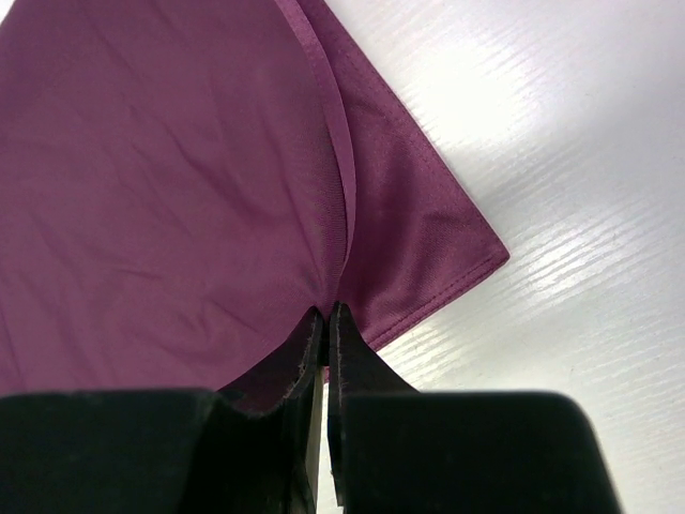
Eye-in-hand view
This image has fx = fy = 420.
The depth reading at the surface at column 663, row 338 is 7.0 in.
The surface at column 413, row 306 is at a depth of 7.9 in.
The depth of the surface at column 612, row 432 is 7.6 in.
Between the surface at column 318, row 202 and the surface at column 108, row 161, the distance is 5.0 in.
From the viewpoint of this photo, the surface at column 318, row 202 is 8.0 in away.
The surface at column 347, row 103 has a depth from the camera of 7.5 in.
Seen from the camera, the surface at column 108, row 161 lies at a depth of 9.3 in.
